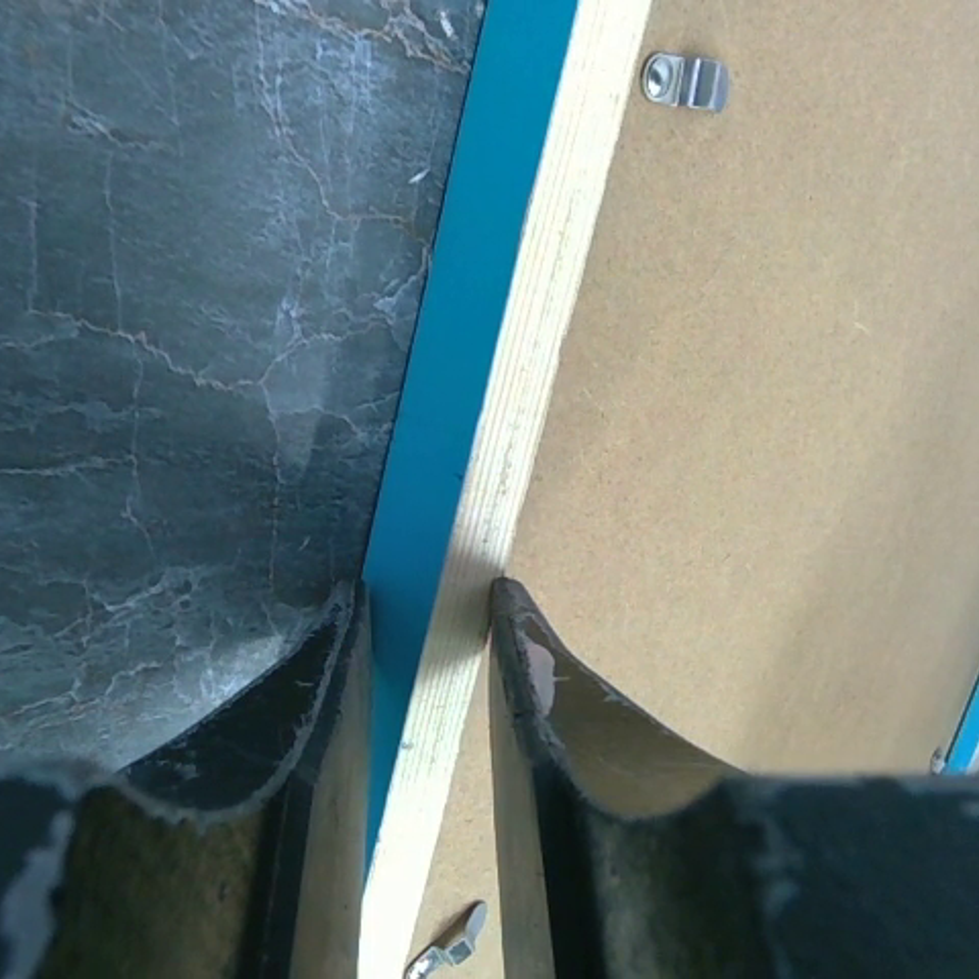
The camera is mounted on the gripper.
L/R of the small metal clip at (684, 82) w.r.t. gripper: right
gripper advance to level with the small metal clip at (684, 82): 6.8 centimeters
